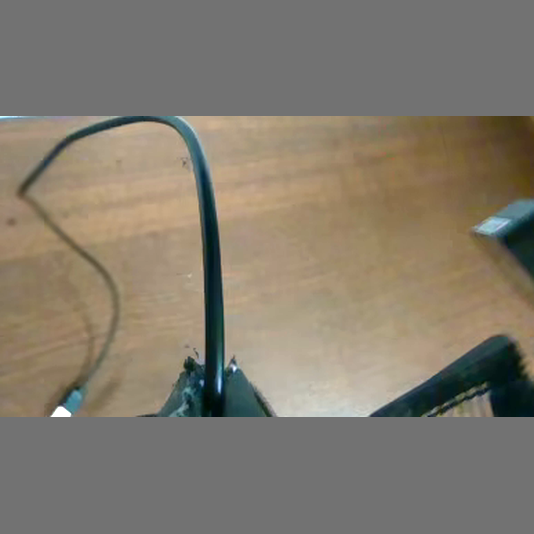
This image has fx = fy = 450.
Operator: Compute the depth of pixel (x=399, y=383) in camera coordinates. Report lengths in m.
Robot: 0.53 meters
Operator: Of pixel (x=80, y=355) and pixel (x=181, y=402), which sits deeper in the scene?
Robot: Pixel (x=80, y=355)
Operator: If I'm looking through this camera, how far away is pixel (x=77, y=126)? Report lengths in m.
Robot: 0.45 meters
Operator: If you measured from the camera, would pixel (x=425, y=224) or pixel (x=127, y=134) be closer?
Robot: Pixel (x=127, y=134)
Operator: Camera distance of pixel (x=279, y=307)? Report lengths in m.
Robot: 0.49 meters
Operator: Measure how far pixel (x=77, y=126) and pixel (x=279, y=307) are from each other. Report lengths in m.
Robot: 0.29 meters
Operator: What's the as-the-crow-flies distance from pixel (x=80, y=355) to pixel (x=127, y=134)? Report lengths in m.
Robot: 0.24 meters
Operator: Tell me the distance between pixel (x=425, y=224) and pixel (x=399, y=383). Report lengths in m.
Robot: 0.22 meters
